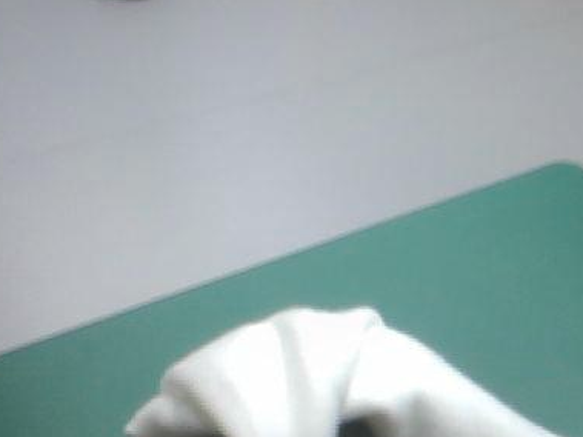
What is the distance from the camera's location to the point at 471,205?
37.83 inches

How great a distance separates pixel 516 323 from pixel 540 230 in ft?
0.566

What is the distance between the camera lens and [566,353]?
0.767 meters

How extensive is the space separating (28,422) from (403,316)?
0.385 metres

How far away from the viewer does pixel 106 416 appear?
0.699m

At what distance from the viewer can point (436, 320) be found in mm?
800

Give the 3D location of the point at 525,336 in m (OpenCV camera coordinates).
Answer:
(0.241, 0.122, 0.784)

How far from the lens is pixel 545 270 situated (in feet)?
2.841

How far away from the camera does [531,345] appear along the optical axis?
2.539 feet

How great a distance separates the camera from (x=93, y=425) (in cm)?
69.1

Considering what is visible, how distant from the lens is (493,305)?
2.690 feet

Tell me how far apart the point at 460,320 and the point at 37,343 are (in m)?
0.436

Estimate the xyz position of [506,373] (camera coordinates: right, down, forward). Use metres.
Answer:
(0.211, 0.152, 0.744)

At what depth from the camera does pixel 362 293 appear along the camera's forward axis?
833 mm

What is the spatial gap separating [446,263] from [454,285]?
0.117 ft

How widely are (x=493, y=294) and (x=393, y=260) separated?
0.117 m

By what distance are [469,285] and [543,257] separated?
0.106 m

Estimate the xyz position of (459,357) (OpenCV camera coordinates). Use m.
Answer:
(0.168, 0.140, 0.760)
